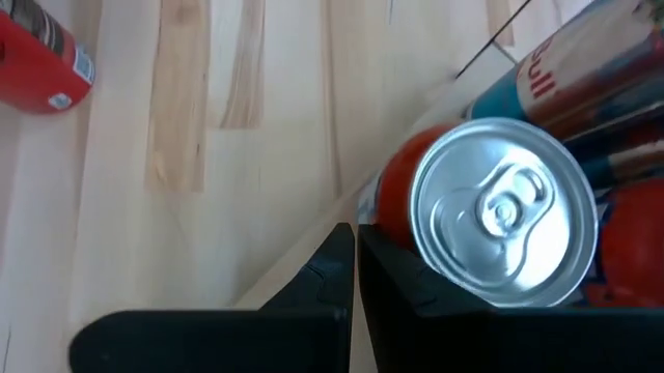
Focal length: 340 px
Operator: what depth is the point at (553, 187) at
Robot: 10.1 cm.
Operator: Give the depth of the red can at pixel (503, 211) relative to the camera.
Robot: 9.6 cm.
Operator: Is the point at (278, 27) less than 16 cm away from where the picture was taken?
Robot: Nope.
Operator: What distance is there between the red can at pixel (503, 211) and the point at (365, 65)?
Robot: 21.5 cm.
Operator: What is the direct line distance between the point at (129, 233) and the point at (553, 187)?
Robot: 25.5 cm.
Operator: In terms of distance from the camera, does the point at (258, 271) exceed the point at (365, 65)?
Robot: Nope.
